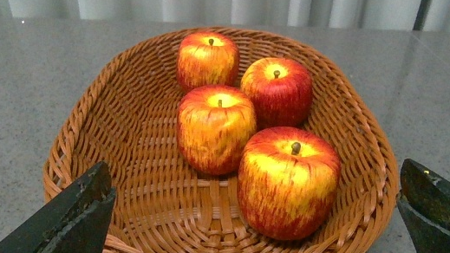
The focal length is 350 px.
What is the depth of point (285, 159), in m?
0.208
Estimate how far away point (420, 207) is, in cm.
8.8
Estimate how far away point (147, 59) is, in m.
0.399
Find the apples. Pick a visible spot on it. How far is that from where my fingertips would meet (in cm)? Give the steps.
Where the fingertips would meet: pixel (253, 155), depth ≈ 10.2 cm
Apples: pixel (288, 178), depth ≈ 20.3 cm
Forward = object depth - fingertip depth = 20.3 - 10.2 = 10.1 cm
Right of the fingertips ≈ 3.1 cm
Down from the fingertips ≈ 3.2 cm
Distance = √(forward² + right² + down²) = √(10.1² + 3.1² + 3.2²) = 11.0 cm
